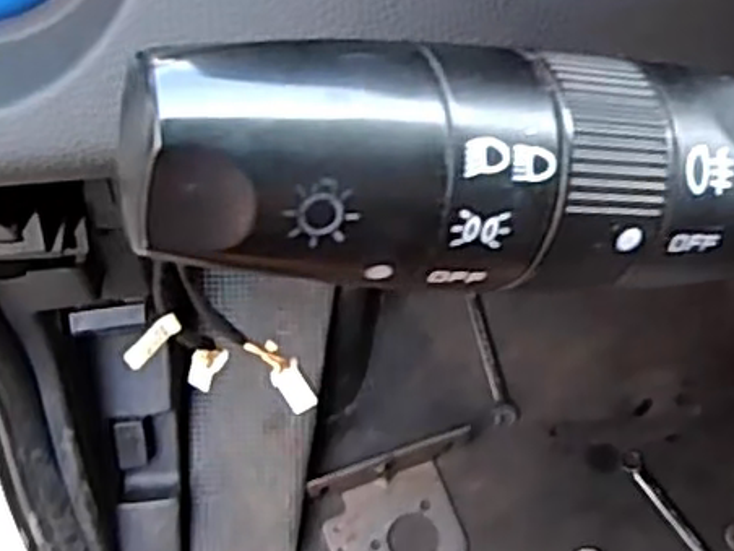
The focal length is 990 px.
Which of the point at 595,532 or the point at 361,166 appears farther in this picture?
the point at 595,532

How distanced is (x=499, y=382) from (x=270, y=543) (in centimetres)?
24.9

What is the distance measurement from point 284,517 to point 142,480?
119 mm

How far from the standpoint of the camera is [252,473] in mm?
773

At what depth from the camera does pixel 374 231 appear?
10.1 centimetres

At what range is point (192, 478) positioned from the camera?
77.0 centimetres

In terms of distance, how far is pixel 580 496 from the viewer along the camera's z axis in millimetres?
844

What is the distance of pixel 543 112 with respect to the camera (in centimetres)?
10.5

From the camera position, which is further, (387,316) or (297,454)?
(387,316)

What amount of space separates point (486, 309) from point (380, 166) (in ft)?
2.653

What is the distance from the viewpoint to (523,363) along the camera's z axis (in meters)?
0.886

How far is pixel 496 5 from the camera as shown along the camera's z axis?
22.1 cm

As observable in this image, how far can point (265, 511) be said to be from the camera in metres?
0.774

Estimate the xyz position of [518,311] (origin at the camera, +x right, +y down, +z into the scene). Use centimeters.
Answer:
(13.8, 3.3, 89.7)

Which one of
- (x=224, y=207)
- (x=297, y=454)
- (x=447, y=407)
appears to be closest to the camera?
(x=224, y=207)

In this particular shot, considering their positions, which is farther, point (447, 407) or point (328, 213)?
point (447, 407)

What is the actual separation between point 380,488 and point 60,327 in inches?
13.59

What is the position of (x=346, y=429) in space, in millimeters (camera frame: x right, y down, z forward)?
(-17, 132, 838)

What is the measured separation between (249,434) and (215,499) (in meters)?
0.060

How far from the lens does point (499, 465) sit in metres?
0.849

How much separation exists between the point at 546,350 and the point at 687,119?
2.593 ft

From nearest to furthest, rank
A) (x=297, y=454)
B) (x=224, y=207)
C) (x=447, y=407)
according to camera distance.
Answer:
(x=224, y=207) → (x=297, y=454) → (x=447, y=407)

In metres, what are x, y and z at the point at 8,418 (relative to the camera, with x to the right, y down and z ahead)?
(-0.216, 0.086, 0.591)
